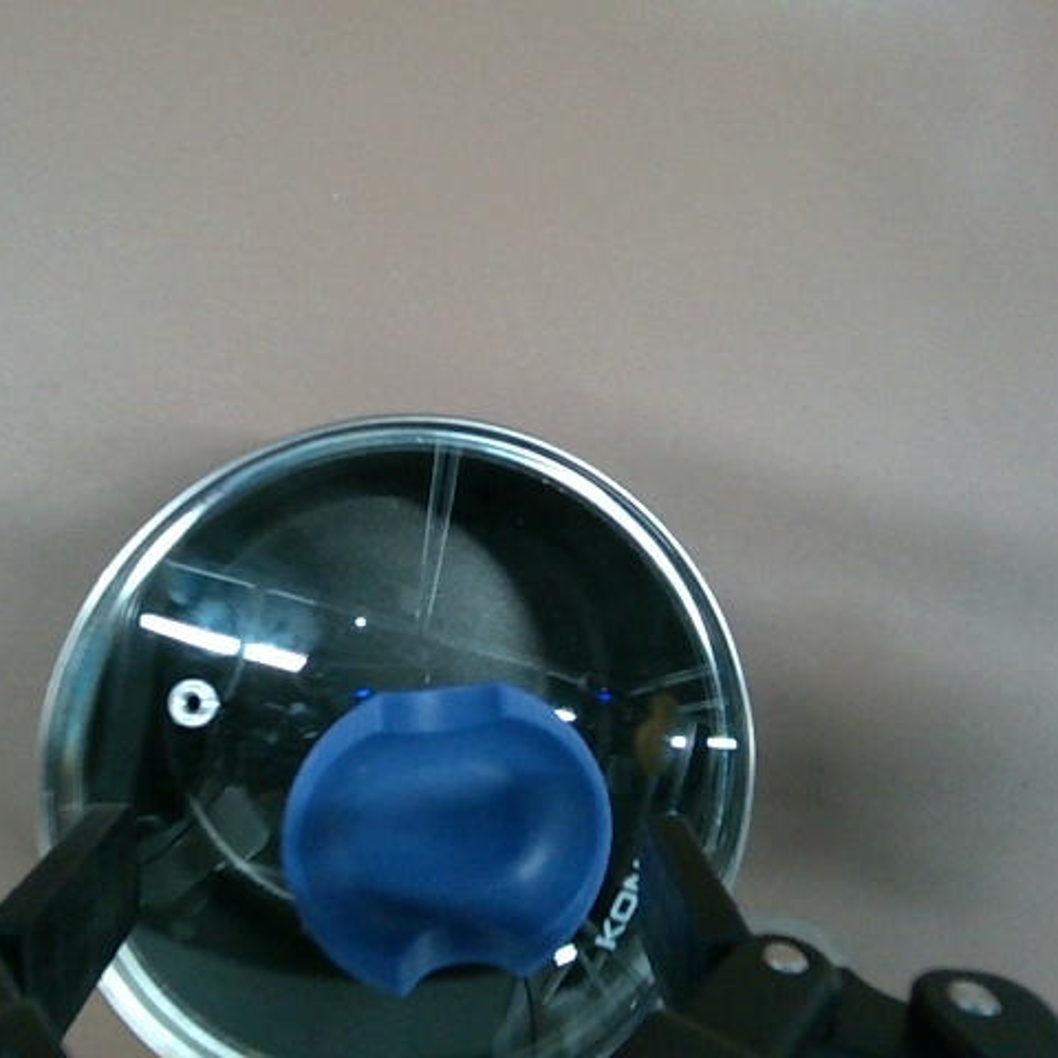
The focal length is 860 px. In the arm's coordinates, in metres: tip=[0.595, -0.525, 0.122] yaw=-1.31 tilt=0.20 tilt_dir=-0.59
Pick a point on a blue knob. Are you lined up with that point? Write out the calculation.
Blue knob: at (448, 821)
Where the gripper would land: (389, 861)
Offset right in the image ~ 0.012 m
Offset up in the image ~ 0.008 m
Image right, in the arm's axes = (cos(yaw), sin(yaw)) = (cos(-1.31), sin(-1.31)) = (0.258, -0.966)
Image up, in the arm's axes = (-sin(yaw), cos(yaw)) = (0.966, 0.258)
Move = offset right * image right + offset up * image up = 0.012 * (0.258, -0.966) + 0.008 * (0.966, 0.258) = (0.011, -0.010) m
New position = tip + move = (0.595, -0.525) + (0.011, -0.010) = (0.606, -0.535) m
Length of the move = sqrt(0.011**2 + (-0.010)**2) = 0.015 m
Lined up (within 0.02 m)? 0.015 < 0.02, so yes
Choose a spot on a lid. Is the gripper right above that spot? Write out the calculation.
Lid: at (364, 560)
Where the gripper would land: (389, 861)
Offset right in the image ~ 0.003 m
Offset up in the image ~ 0.060 m
Image right, in the arm's axes = (cos(yaw), sin(yaw)) = (cos(-1.31), sin(-1.31)) = (0.258, -0.966)
Image up, in the arm's axes = (-sin(yaw), cos(yaw)) = (0.966, 0.258)
Move = offset right * image right + offset up * image up = 0.003 * (0.258, -0.966) + 0.060 * (0.966, 0.258) = (0.059, 0.013) m
New position = tip + move = (0.595, -0.525) + (0.059, 0.013) = (0.654, -0.512) m
Length of the move = sqrt(0.059**2 + 0.013**2) = 0.060 m
Lined up (within 0.02 m)? 0.060 >= 0.02, so no
